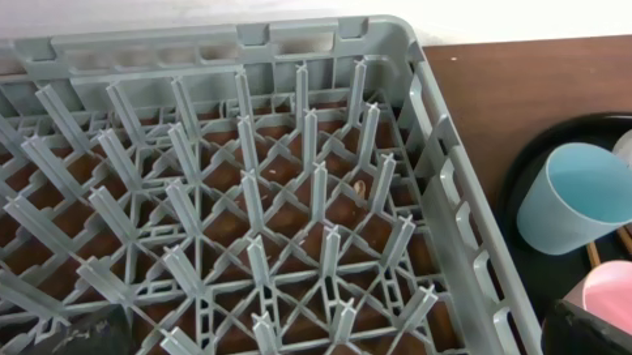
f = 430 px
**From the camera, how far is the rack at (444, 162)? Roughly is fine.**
approximately 0.34 m

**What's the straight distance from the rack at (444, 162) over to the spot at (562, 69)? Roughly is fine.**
approximately 0.30 m

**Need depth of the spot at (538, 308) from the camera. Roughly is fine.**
approximately 0.35 m

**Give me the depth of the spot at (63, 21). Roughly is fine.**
approximately 0.46 m

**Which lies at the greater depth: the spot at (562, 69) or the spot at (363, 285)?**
the spot at (562, 69)

